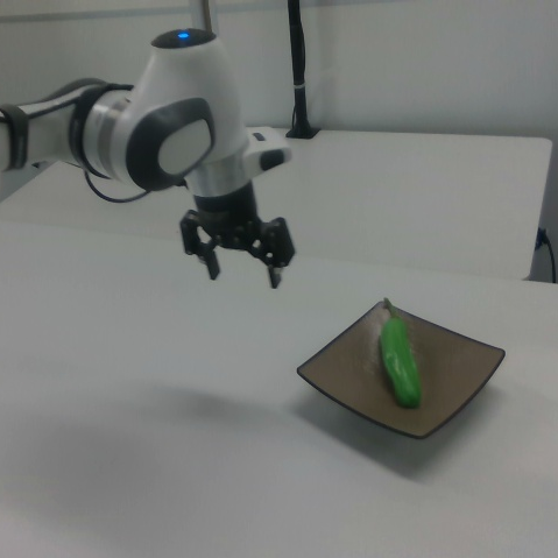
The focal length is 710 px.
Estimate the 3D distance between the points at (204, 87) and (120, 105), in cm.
8.9
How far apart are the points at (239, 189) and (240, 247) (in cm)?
9.3
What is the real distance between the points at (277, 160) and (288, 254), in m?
0.127
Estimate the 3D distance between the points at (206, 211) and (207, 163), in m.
0.076
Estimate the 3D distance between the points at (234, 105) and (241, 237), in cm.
17.8
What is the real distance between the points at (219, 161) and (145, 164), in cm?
11.4
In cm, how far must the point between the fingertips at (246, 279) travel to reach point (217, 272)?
4.4
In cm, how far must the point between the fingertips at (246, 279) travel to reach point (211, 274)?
4.8
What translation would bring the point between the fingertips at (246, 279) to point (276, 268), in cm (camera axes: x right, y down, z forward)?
3.6, -1.3, -5.1
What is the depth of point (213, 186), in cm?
81.0
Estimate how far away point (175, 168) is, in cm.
72.2
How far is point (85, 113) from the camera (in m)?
0.739
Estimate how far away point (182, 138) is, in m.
0.713
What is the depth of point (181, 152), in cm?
71.9
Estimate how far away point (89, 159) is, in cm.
75.2
